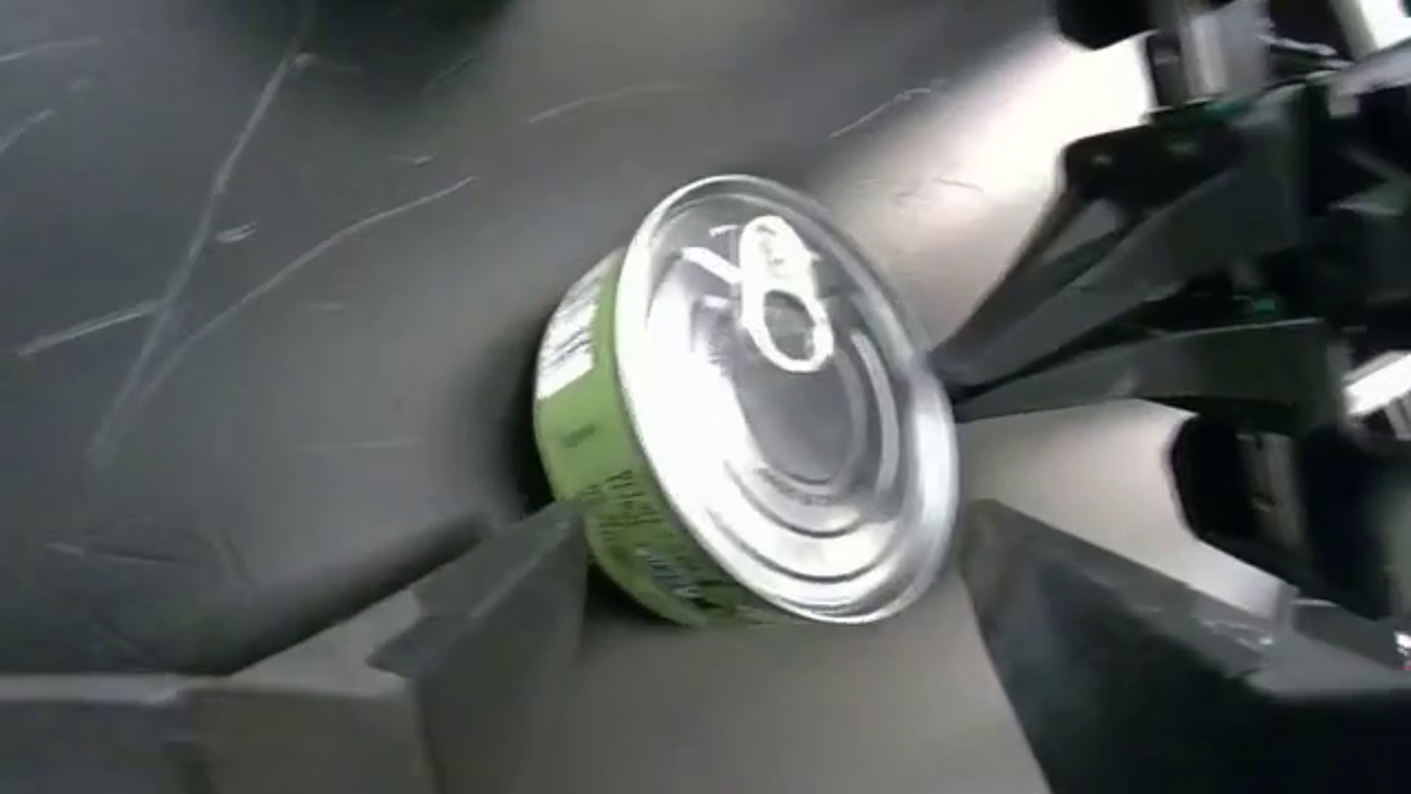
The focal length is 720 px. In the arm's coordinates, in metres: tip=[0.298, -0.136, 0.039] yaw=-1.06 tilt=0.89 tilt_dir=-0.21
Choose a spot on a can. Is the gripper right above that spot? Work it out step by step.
Can: at (750, 409)
Spot straight below the gripper: (736, 533)
Gap right in the image: about 0.006 m
Gap up in the image: about 0.024 m
Image right, in the arm's axes = (cos(yaw), sin(yaw)) = (cos(-1.06), sin(-1.06)) = (0.489, -0.872)
Image up, in the arm's axes = (-sin(yaw), cos(yaw)) = (0.872, 0.489)
Move = gap right * image right + gap up * image up = 0.006 * (0.489, -0.872) + 0.024 * (0.872, 0.489) = (0.024, 0.007) m
Target = tip + move = (0.298, -0.136) + (0.024, 0.007) = (0.322, -0.129) m
Distance to move = sqrt(0.024^2 + 0.007^2) = 0.025 m
Lined up (within 0.02 m)? 0.025 >= 0.02, so no
